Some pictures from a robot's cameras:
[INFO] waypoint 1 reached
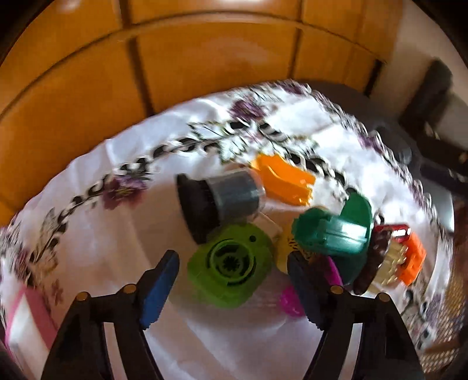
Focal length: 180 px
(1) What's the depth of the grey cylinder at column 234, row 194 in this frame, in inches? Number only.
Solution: 5.1
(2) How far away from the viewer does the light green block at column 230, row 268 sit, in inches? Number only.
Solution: 4.4
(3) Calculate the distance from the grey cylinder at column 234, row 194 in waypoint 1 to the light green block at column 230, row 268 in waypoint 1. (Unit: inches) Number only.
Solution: 2.1
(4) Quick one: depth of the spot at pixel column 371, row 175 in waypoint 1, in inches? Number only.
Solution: 8.0
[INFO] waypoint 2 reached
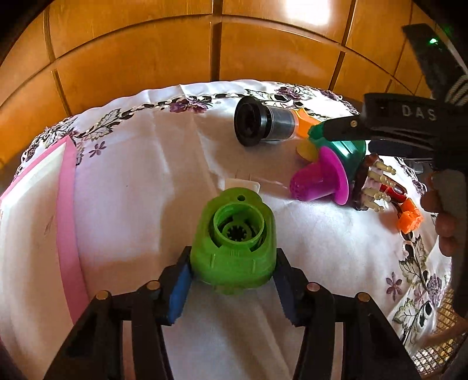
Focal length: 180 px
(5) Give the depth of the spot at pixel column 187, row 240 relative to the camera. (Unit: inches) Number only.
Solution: 5.0
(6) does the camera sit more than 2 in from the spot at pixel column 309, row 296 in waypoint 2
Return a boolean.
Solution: True
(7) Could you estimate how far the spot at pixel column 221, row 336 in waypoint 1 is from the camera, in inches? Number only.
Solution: 4.4
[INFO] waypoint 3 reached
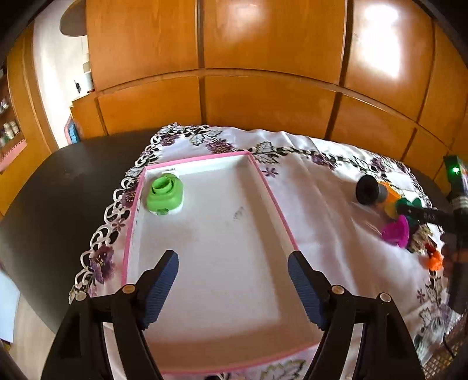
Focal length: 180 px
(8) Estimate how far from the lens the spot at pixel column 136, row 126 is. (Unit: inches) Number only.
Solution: 19.4
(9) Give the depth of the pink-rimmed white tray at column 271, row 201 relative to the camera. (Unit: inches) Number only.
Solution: 9.1
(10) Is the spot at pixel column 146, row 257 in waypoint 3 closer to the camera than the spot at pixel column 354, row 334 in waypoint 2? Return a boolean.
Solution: False
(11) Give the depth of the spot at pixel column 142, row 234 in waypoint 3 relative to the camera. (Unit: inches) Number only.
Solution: 8.8
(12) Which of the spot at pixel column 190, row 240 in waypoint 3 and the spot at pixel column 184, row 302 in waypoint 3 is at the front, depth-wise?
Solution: spot at pixel column 184, row 302 in waypoint 3
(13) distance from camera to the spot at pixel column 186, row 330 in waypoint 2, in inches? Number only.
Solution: 3.6
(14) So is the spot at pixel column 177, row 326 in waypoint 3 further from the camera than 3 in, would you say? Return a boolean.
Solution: True
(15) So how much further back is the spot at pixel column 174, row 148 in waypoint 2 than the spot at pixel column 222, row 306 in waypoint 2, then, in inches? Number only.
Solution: 3.1
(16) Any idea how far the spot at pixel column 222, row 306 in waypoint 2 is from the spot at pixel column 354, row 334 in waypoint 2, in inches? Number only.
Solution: 3.2
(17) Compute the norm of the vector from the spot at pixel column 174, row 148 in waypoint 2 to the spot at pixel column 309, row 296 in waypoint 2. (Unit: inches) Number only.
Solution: 7.1
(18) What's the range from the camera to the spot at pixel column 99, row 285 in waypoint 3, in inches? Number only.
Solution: 6.6
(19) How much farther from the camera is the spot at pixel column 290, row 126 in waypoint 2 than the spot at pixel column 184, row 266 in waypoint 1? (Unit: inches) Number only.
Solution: 1.6
